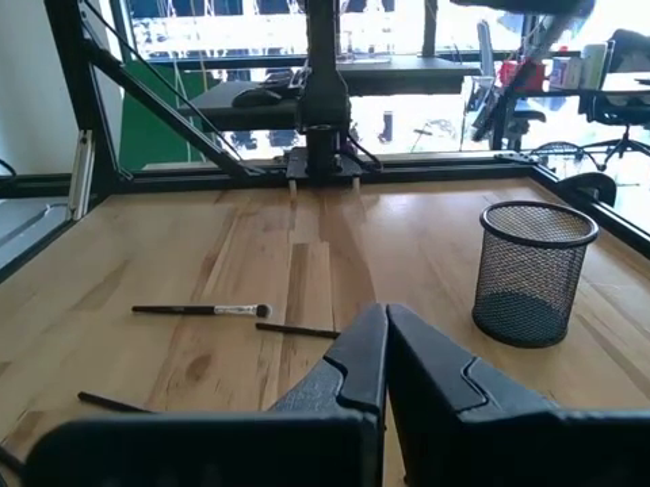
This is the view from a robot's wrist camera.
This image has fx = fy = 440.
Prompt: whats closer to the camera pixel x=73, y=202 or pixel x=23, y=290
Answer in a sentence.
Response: I'd say pixel x=23, y=290.

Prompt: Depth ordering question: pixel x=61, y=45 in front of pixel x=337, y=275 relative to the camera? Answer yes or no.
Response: No

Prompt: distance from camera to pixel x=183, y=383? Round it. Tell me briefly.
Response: Around 34 centimeters.

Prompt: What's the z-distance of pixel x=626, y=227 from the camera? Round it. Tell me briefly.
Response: About 52 centimeters.

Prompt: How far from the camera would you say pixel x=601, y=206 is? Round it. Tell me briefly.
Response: About 59 centimeters.

